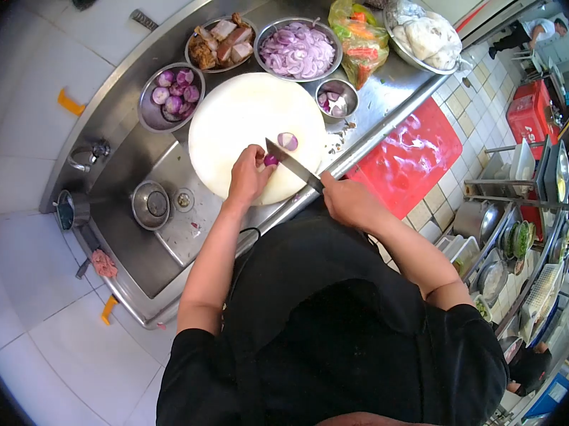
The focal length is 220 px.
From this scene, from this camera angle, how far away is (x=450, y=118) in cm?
136.5

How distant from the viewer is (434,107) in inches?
32.75

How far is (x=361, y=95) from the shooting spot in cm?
59.4

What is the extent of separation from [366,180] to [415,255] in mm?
594

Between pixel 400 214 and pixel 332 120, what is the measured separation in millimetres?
551

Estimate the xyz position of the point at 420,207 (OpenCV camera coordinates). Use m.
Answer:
(1.029, -0.029, 1.440)

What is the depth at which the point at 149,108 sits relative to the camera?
545 mm

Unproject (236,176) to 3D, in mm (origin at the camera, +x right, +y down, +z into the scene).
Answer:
(-105, -78, 467)

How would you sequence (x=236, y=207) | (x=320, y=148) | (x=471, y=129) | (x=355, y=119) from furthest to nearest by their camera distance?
(x=471, y=129) > (x=355, y=119) > (x=320, y=148) > (x=236, y=207)

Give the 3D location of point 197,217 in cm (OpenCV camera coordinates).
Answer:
(-41.7, 2.4, 100.0)

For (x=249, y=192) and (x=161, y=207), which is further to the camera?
(x=161, y=207)

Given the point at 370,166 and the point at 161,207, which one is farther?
the point at 161,207

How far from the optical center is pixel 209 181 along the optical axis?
547 millimetres

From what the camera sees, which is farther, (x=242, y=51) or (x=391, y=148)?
(x=391, y=148)

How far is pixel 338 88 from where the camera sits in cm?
57.6

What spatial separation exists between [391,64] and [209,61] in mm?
600

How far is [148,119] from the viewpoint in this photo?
542mm

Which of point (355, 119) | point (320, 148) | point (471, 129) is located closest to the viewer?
point (320, 148)

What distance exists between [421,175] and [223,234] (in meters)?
0.905

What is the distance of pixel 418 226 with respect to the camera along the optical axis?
1473 mm

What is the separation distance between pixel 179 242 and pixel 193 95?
0.728 metres

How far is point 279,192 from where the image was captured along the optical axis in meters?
0.537

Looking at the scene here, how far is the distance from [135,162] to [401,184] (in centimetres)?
120.7
